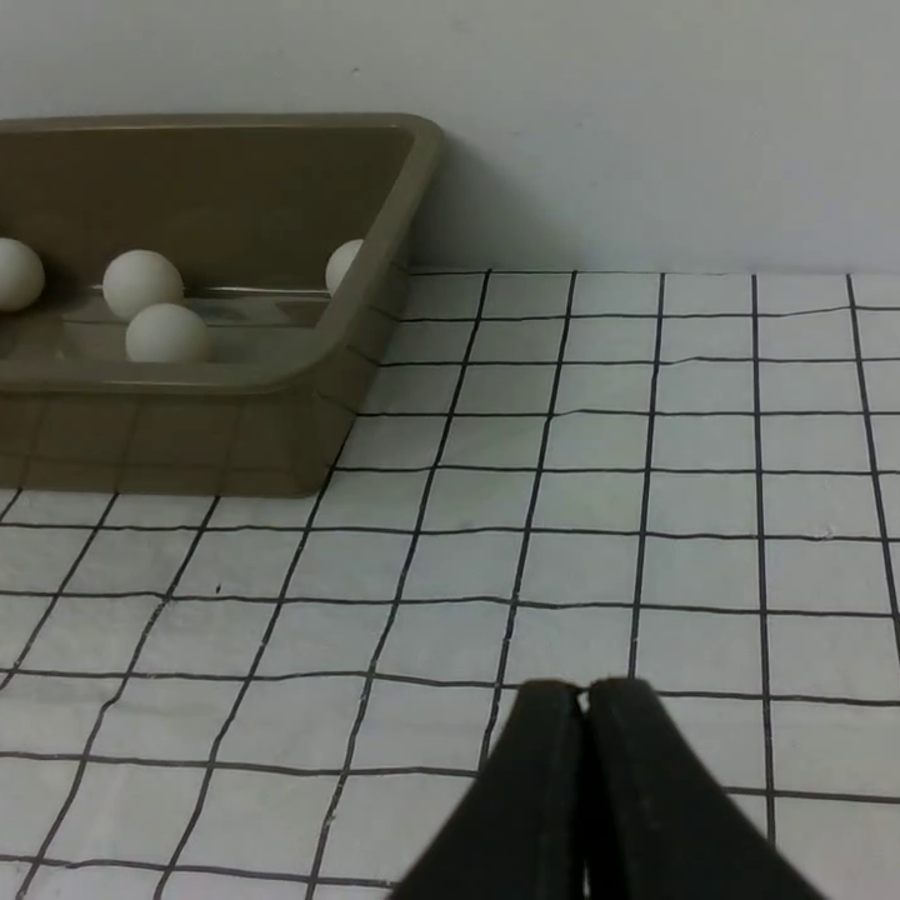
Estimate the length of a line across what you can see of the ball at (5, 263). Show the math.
True span ≈ 4.0 cm
Endpoints: (5, 238), (5, 311)
Apparent span = 311 - 238 = 73 px
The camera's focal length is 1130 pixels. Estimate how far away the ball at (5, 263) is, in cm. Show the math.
Depth = focal length · true span / apparent span = 1130 · 4.0 / 73 = 61.9 cm
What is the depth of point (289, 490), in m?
0.495
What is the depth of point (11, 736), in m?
0.417
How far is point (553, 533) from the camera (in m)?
0.471
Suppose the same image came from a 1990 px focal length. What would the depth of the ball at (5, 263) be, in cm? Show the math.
Depth = focal length · true span / apparent span = 1990 · 4.0 / 73 = 109.0 cm
